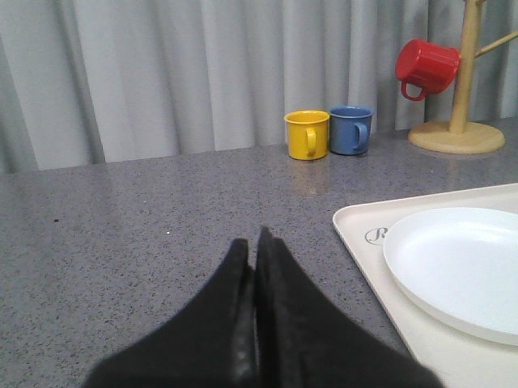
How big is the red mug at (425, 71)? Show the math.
True size: about 9.2 cm
Edges: (419, 100), (432, 43)
Apparent size = sqrt((432 - 419)^2 + (100 - 43)^2) = 58 px
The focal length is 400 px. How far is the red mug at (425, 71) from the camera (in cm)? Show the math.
Depth = focal length * true size / apparent size = 400 * 9.2 / 58 = 63.4 cm
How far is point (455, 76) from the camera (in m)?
0.663
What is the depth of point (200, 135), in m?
0.749
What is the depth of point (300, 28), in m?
0.687
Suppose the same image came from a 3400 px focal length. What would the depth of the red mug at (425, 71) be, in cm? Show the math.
Depth = focal length * true size / apparent size = 3400 * 9.2 / 58 = 539.3 cm
